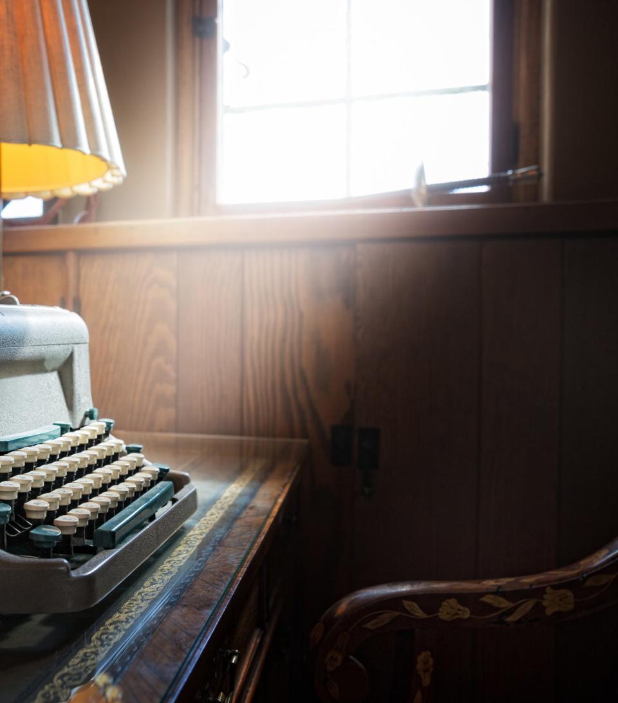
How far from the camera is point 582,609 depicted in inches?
25.7

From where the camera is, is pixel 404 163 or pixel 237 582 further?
pixel 404 163

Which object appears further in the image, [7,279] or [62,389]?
[7,279]

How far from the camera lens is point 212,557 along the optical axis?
55 centimetres

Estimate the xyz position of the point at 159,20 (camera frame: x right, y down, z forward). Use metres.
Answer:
(-0.41, -0.92, 1.39)

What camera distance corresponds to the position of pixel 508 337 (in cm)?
108

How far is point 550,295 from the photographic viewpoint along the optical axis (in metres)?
1.06

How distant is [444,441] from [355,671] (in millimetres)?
589

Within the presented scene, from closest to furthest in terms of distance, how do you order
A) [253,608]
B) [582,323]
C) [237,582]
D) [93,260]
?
[237,582], [253,608], [582,323], [93,260]

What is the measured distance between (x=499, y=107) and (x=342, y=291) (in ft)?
2.25

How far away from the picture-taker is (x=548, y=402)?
1.06m

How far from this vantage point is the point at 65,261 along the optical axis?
1.29m

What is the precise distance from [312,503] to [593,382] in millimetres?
667

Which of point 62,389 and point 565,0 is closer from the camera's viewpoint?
point 62,389

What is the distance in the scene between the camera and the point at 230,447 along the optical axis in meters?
1.13

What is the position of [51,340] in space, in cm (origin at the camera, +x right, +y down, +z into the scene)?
(-35, -2, 68)

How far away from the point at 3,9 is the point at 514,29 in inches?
47.3

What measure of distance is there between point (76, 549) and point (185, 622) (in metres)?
0.14

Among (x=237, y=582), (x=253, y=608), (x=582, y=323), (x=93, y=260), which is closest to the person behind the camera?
(x=237, y=582)

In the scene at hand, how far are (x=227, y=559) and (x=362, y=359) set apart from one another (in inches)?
26.0

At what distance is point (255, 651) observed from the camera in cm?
71

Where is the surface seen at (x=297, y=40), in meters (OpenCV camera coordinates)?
(-0.03, -0.91, 1.48)

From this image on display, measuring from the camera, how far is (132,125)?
1419mm
